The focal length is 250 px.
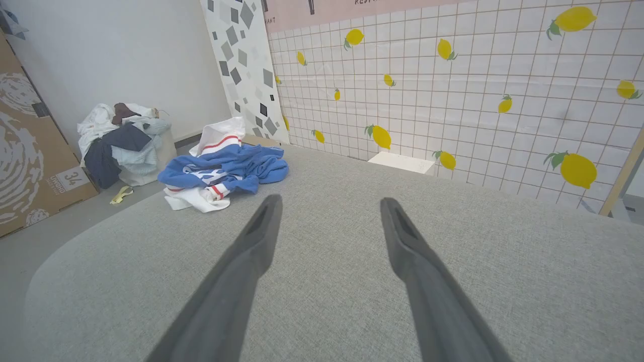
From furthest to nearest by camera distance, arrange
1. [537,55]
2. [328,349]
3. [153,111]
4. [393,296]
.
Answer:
[153,111] → [537,55] → [393,296] → [328,349]

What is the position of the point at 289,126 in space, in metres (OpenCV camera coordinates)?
(-0.181, -0.283, 1.329)

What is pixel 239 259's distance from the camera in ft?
0.252

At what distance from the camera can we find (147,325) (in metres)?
0.224

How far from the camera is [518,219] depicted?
0.921 ft

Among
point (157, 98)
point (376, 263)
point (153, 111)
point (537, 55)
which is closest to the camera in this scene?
point (376, 263)

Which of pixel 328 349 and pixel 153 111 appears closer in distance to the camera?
pixel 328 349

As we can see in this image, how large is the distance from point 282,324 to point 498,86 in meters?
0.789

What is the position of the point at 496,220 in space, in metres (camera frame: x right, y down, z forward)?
(0.197, 0.048, 0.280)

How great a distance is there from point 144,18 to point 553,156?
83.31 inches

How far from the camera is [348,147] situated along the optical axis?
112.8cm

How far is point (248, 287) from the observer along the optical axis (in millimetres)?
74

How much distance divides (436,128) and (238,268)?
2.896 feet

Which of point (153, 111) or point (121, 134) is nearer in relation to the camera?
point (121, 134)

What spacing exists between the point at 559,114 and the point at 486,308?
0.684 metres

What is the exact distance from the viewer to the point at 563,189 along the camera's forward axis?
67.2cm

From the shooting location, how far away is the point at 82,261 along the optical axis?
325mm

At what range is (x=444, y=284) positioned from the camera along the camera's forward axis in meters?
0.067

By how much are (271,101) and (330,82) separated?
1.422 feet

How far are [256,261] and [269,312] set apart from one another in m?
0.161

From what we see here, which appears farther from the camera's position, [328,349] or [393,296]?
[393,296]

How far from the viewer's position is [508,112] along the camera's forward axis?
680 millimetres

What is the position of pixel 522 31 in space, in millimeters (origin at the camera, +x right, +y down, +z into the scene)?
(488, -362, 588)
